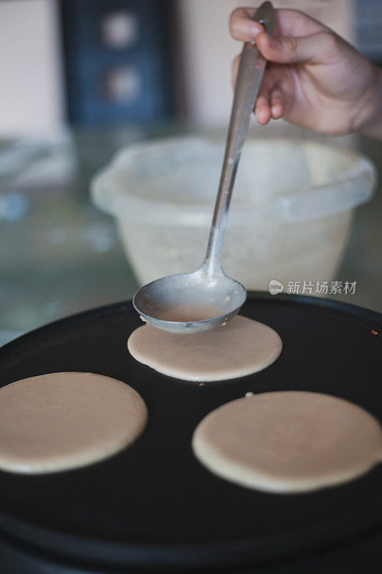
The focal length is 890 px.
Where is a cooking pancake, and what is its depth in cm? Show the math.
Location: (208, 350)
Edges: (130, 351), (281, 347)
Span in pixels = √((281 − 130)² + (351 − 347)²) = 151 px
Real span ≈ 12.0 cm
Distance = focal length × real span ÷ span in pixels = 890 × 12.0 ÷ 151 = 70.7 cm
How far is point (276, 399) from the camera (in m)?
0.646
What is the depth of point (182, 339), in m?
0.724
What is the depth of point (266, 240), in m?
0.869
